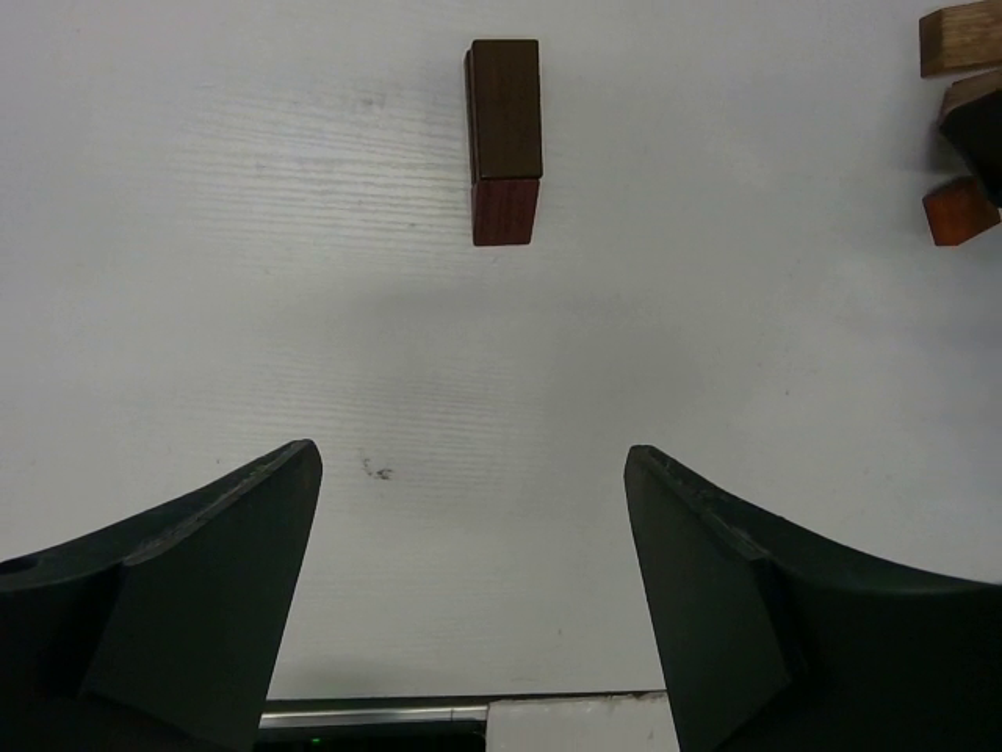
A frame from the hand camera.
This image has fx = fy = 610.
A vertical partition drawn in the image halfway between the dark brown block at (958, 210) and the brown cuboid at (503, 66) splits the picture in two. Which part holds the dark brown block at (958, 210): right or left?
Right

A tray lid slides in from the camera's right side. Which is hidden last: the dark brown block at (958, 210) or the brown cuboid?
The brown cuboid

